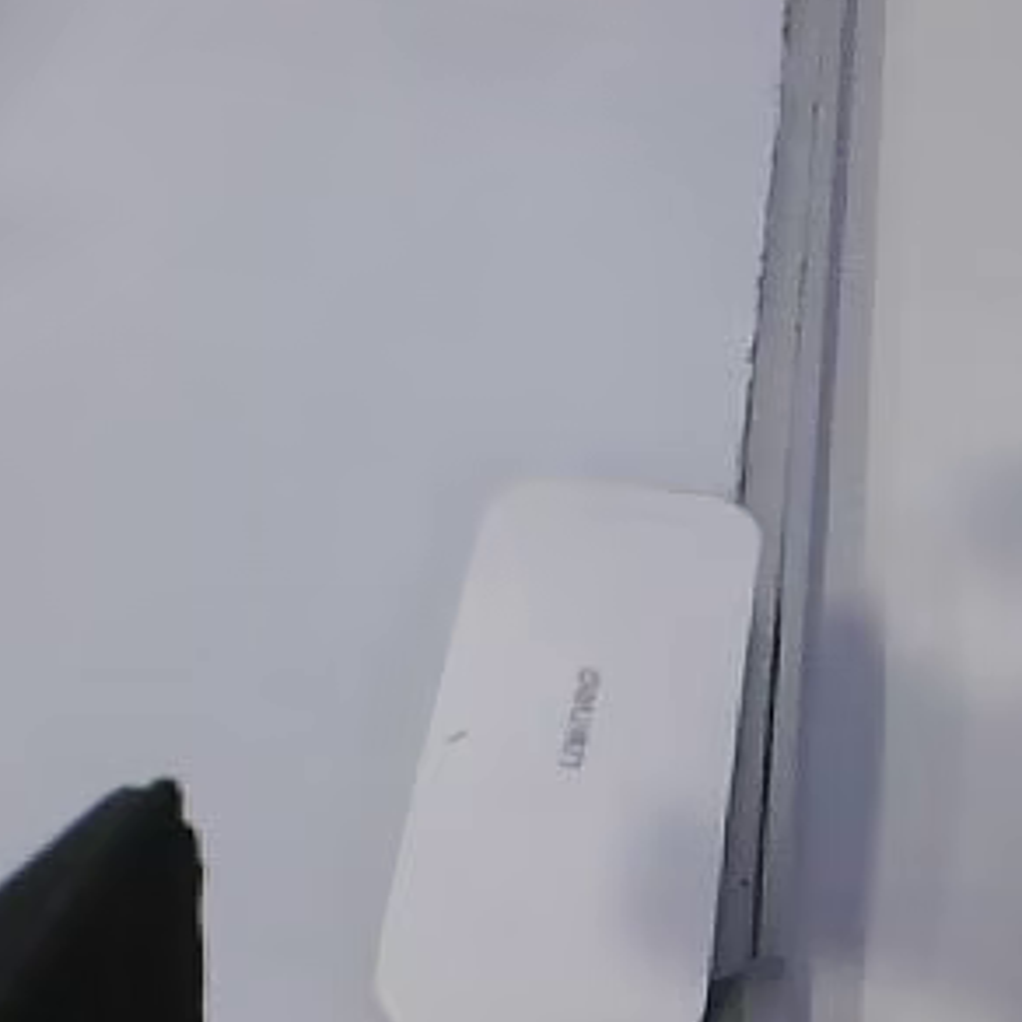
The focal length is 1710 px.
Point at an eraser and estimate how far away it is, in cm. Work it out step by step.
Pixel: (575, 778)
Endpoints: (417, 763), (730, 801)
Size in pixels = sqrt((730 - 417)^2 + (801 - 763)^2) = 315 px
Physical size: about 6.1 cm
Distance = focal length * physical size / size in pixels = 1710 * 6.1 / 315 = 33.1 cm
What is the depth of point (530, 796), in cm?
33.0
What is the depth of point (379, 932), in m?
0.348
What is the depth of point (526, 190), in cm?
48.4
